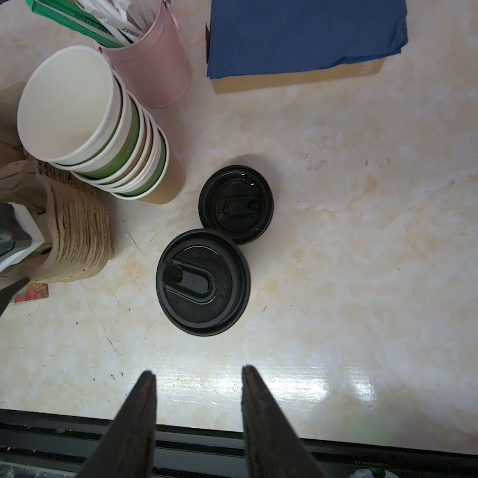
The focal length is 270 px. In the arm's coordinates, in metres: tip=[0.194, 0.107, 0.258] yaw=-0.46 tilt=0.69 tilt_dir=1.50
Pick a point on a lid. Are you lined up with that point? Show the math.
Lid: at (203, 271)
Spot straight below the gripper: (262, 309)
Error right in the picture ≈ -0.039 m
Error up in the picture ≈ 0.040 m
Picture right, in the arm's axes = (cos(yaw), sin(yaw)) = (cos(-0.46), sin(-0.46)) = (0.896, -0.444)
Picture up, in the arm's axes = (-sin(yaw), cos(yaw)) = (0.444, 0.896)
Move = error right * picture right + error up * picture up = -0.039 * (0.896, -0.444) + 0.040 * (0.444, 0.896) = (-0.017, 0.053) m
Target = tip + move = (0.194, 0.107) + (-0.017, 0.053) = (0.177, 0.160) m
Distance to move = sqrt((-0.017)^2 + 0.053^2) = 0.056 m
Lined up (within 0.02 m)? 0.056 >= 0.02, so no
